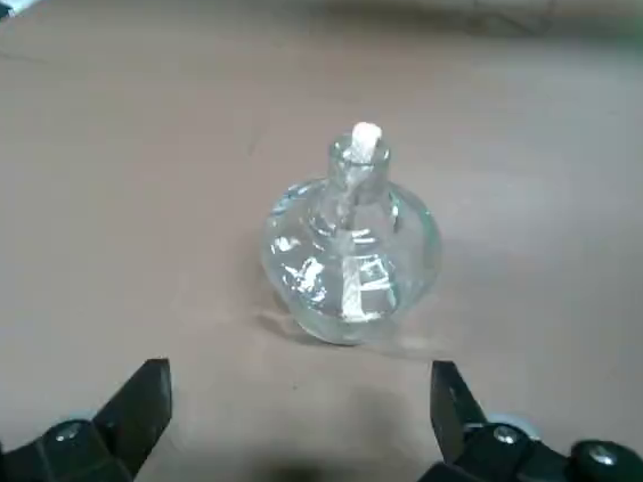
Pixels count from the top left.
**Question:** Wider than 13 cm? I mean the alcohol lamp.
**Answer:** no

